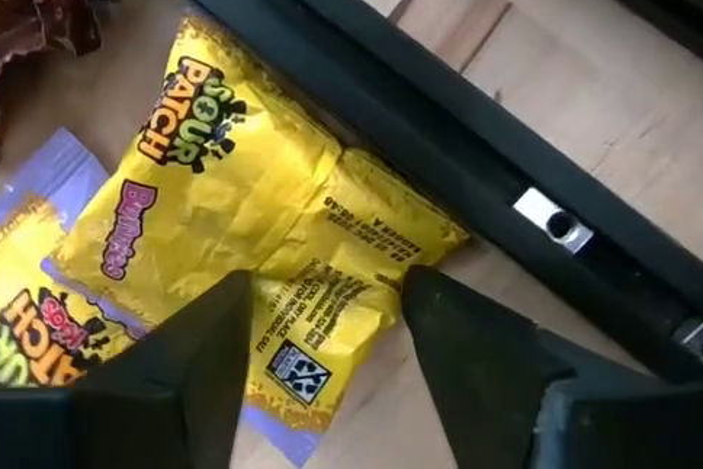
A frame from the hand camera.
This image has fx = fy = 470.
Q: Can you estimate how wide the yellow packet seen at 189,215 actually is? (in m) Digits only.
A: 0.037
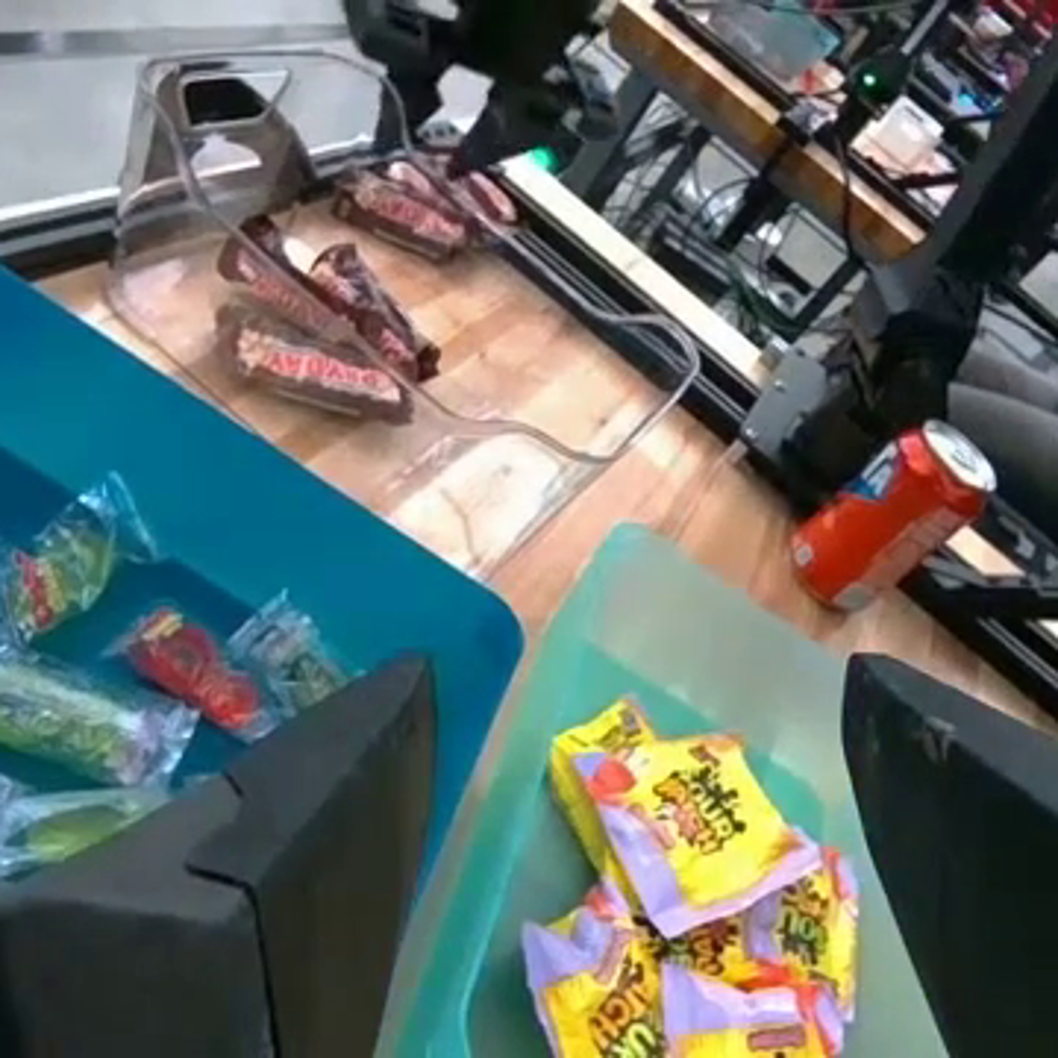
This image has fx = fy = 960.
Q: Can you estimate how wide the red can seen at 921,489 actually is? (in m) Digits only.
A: 0.061
